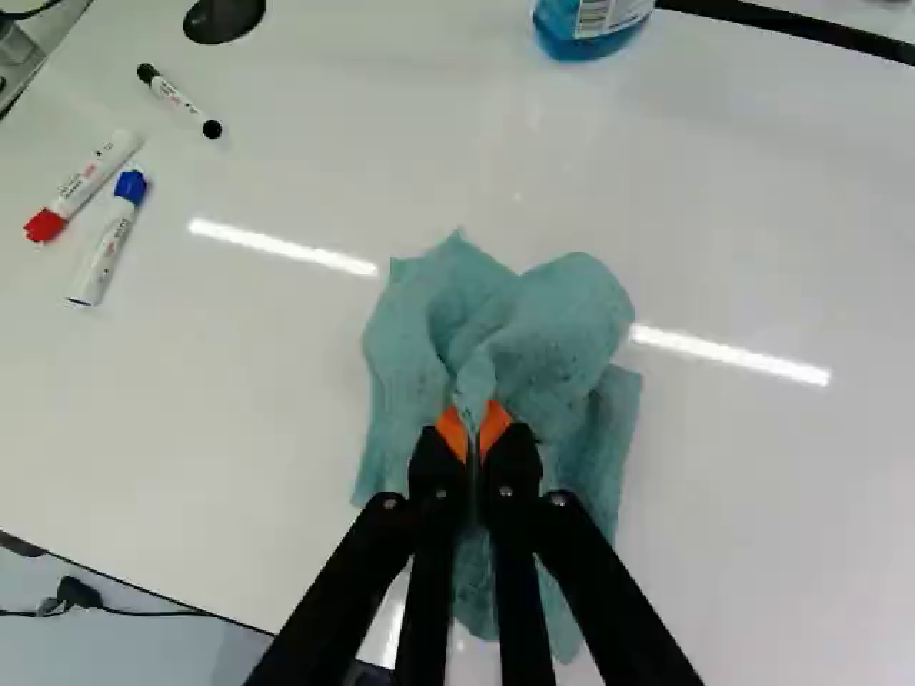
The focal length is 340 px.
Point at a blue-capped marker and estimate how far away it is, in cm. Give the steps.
Location: (90, 285)
Edges: (82, 305), (138, 172)
Size in the image = √((138 − 82)² + (305 − 172)²) = 144 px
Physical size ≈ 12.0 cm
Distance = focal length × physical size / size in the image = 340 × 12.0 / 144 = 28.3 cm
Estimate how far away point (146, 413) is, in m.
0.245
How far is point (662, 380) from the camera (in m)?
0.241
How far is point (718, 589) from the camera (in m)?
0.207
